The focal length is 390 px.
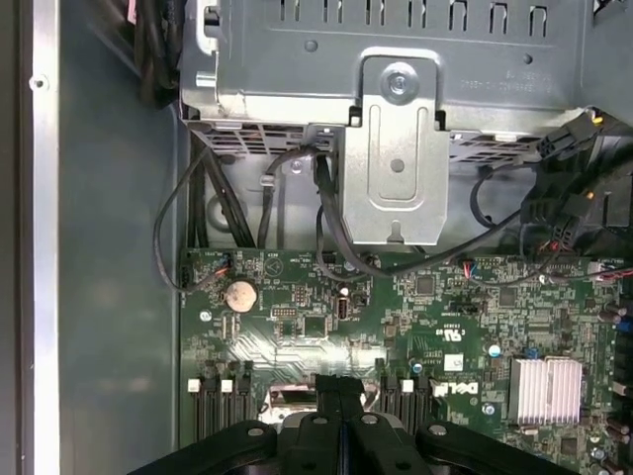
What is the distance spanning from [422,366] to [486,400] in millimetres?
53

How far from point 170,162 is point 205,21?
0.132m

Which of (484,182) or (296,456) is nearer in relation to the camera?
(296,456)

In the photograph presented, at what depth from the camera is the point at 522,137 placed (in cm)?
19.1

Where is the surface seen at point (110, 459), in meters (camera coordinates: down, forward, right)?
(0.092, 0.164, -0.087)

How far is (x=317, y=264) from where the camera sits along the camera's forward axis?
0.263 meters

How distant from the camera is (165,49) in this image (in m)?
0.154

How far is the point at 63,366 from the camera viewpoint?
11.3 cm

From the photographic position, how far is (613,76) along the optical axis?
0.163 m

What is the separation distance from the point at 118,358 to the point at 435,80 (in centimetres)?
19.0

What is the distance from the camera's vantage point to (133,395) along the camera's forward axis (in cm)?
18.9

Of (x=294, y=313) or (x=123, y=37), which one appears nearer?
(x=123, y=37)

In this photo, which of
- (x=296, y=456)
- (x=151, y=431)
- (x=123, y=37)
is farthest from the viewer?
(x=151, y=431)

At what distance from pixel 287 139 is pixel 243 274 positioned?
9.7cm

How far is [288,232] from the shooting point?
10.83 inches

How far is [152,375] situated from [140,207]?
0.309ft

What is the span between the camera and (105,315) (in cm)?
15.6

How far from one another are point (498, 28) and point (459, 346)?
0.196 metres

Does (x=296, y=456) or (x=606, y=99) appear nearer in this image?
(x=296, y=456)

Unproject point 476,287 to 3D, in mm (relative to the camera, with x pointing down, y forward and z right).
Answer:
(31, 270, 111)

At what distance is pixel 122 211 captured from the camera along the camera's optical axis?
172mm

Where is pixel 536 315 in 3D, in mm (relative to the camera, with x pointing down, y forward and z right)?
(51, 273, 155)

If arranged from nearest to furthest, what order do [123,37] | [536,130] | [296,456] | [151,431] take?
[296,456]
[123,37]
[536,130]
[151,431]
